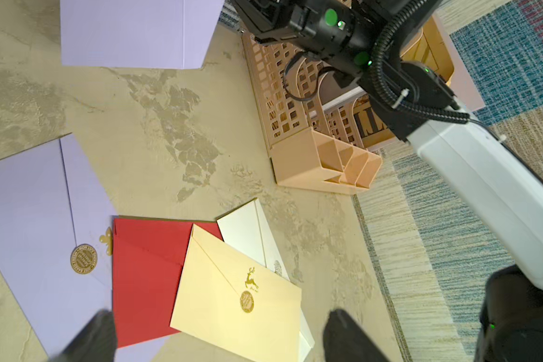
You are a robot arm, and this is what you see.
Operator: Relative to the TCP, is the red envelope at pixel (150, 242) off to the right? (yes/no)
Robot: No.
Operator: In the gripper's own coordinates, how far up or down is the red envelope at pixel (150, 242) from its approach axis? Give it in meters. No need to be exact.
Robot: The gripper's vertical error to the red envelope at pixel (150, 242), expressed in its own frame, is 0.15 meters down.
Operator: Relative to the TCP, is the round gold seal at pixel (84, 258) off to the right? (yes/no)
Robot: No.
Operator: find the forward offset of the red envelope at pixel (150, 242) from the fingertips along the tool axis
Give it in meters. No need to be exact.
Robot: Estimated 0.20 meters.
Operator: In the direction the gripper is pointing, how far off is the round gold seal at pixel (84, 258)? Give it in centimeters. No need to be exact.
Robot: Roughly 15 centimeters ahead of the tips.
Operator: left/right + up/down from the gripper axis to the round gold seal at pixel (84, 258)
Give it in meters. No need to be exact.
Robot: It's 0.13 meters to the left and 0.13 meters down.
